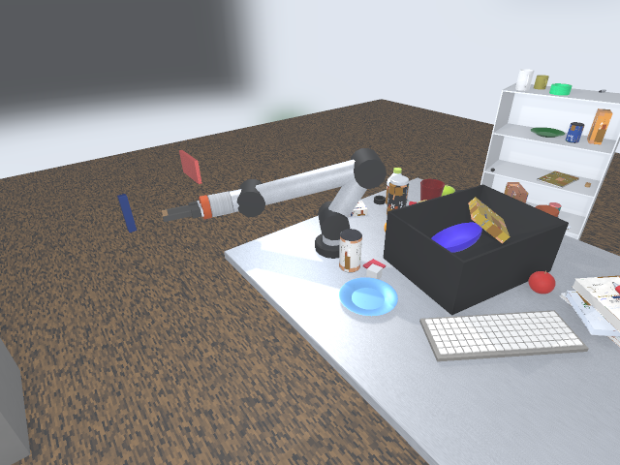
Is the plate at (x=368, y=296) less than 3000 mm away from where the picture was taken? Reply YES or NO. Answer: YES
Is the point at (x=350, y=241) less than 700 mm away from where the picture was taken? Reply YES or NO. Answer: NO
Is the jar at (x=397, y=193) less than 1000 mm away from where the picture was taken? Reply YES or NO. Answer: NO
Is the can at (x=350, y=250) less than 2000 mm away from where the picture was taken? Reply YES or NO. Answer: YES
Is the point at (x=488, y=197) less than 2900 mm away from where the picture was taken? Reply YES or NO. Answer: YES
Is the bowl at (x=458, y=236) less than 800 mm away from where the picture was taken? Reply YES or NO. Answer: NO
